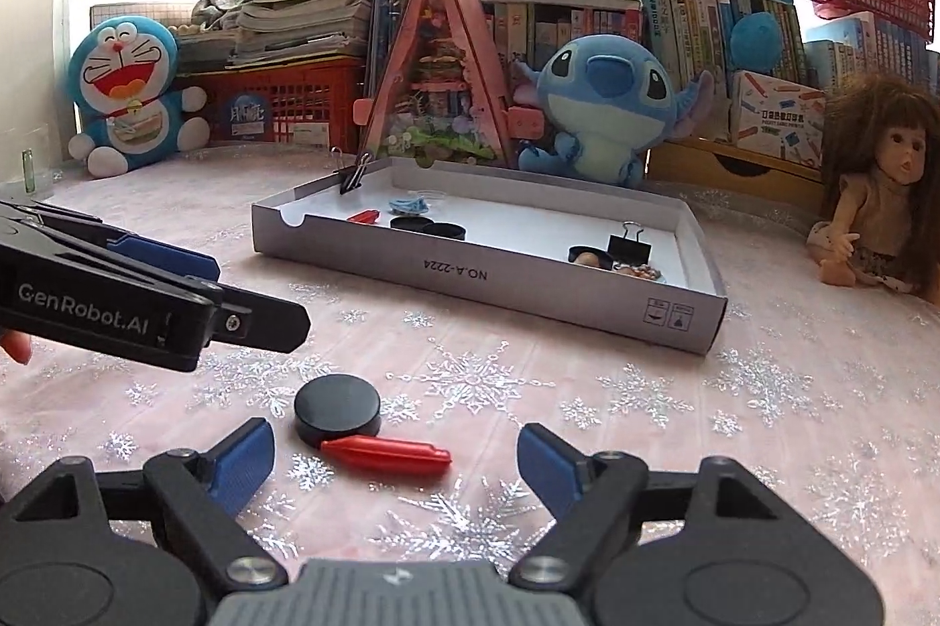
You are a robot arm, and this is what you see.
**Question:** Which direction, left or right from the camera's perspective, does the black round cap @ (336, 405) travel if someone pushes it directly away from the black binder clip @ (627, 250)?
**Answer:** Left.

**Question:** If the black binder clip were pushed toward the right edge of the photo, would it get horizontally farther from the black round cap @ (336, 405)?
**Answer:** Yes.

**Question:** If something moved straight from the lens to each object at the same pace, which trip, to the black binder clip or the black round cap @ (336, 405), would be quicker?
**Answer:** The black round cap.

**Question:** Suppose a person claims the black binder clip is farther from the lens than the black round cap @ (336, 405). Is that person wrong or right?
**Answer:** Right.

